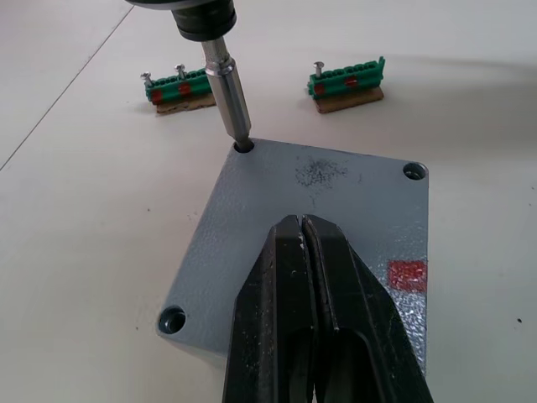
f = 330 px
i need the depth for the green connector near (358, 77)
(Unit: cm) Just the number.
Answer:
20.6
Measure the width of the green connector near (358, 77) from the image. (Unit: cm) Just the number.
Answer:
1.5
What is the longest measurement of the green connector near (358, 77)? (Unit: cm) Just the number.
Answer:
4.8
